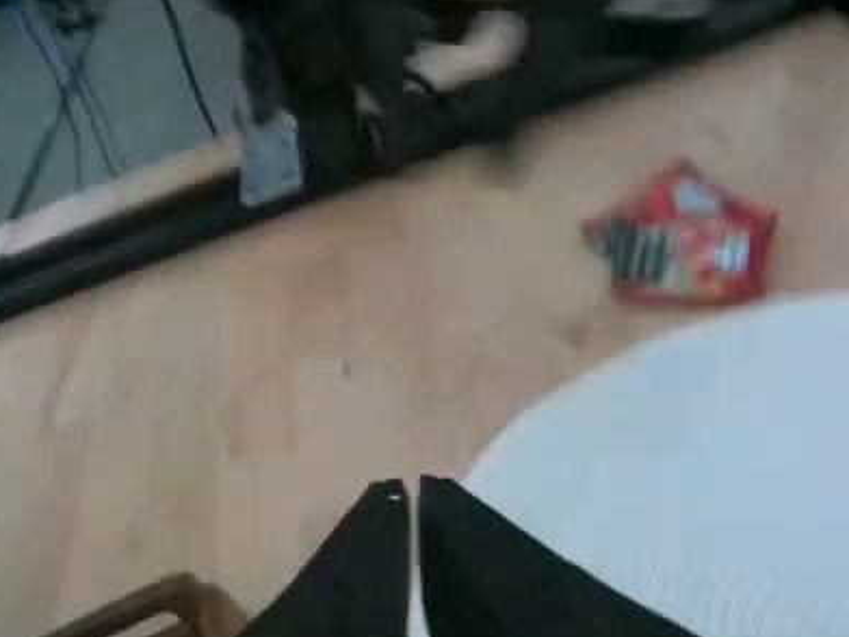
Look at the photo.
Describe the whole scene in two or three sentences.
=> A blurry view looks down at a light wooden surface with a red packet and a large, pale object with a rounded edge on the right. Dark gripper fingers reach in from the bottom, next to part of something brown. Along the top there is a black rail with dark equipment, and cables show over a grey area at the upper left.
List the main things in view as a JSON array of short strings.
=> ["red packet", "large white round object", "wooden surface", "black gripper fingers", "brown object at the bottom edge", "black rail", "cables"]
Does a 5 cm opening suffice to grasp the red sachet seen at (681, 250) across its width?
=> nope
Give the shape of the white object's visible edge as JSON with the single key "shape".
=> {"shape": "curved"}
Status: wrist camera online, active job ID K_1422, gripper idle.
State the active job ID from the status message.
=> K_1422
